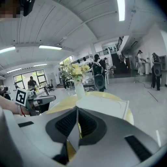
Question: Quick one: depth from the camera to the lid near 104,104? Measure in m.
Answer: 0.23 m

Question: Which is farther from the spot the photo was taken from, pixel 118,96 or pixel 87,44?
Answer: Pixel 87,44

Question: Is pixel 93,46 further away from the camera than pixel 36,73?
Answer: No

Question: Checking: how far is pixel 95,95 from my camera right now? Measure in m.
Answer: 0.33 m

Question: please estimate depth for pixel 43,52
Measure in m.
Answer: 2.12 m

